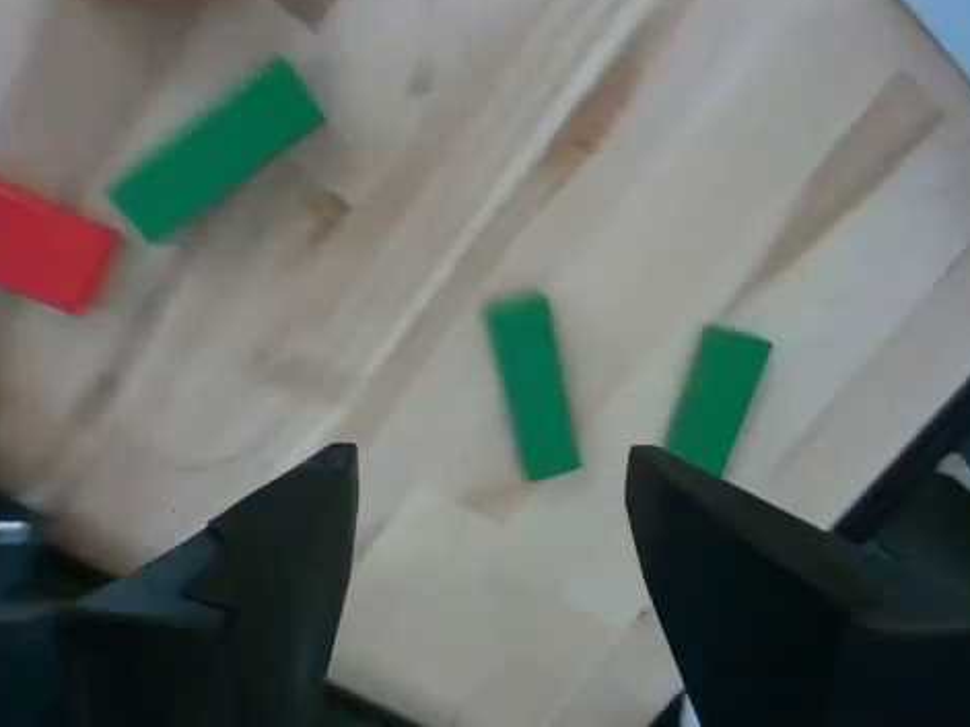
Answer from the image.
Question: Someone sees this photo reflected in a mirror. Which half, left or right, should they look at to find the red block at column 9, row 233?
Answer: Right

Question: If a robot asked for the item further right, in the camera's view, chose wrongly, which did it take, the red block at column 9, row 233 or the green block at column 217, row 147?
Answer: The red block

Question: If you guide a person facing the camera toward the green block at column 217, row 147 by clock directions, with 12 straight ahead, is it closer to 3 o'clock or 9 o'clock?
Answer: 3 o'clock

